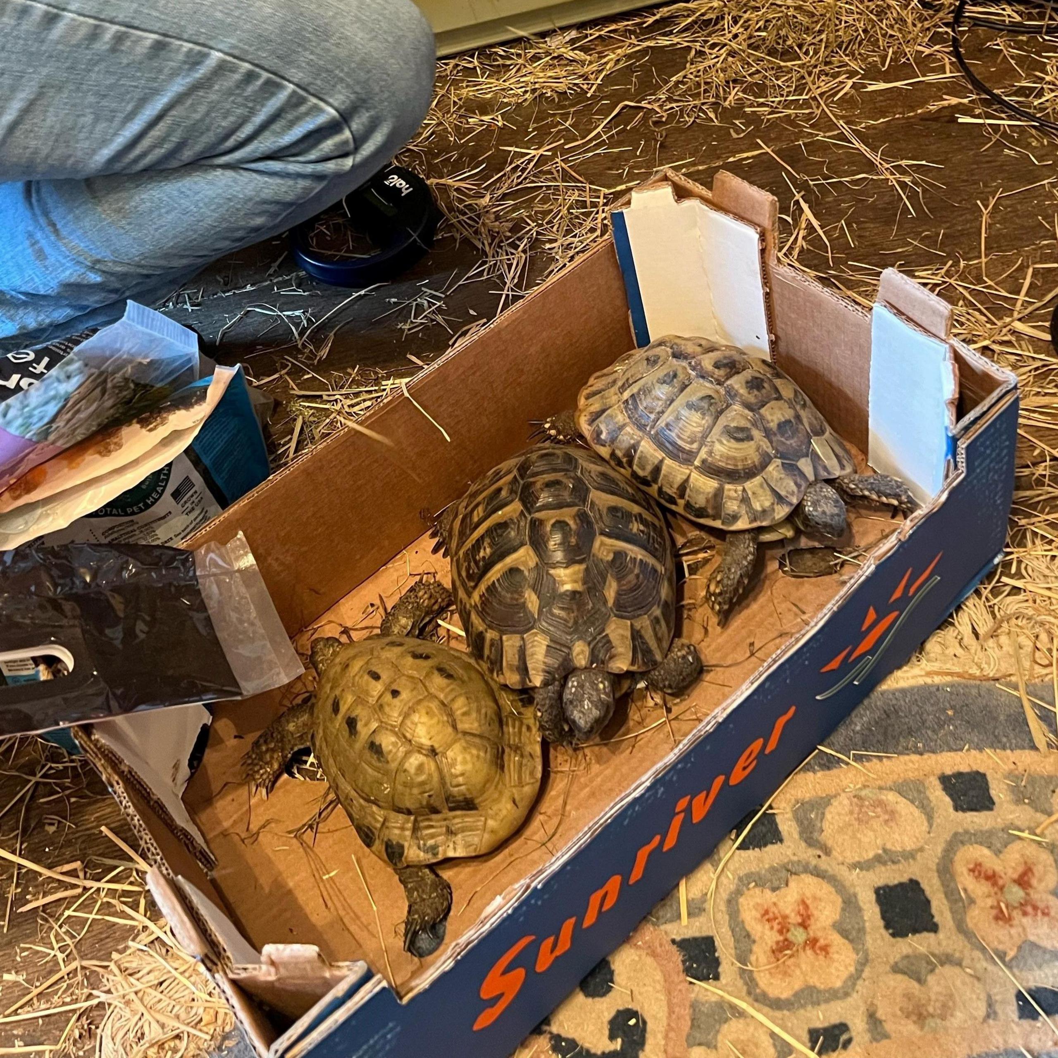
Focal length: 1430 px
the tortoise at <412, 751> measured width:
152 millimeters
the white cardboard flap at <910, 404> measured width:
50 millimeters
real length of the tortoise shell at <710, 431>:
168 millimeters
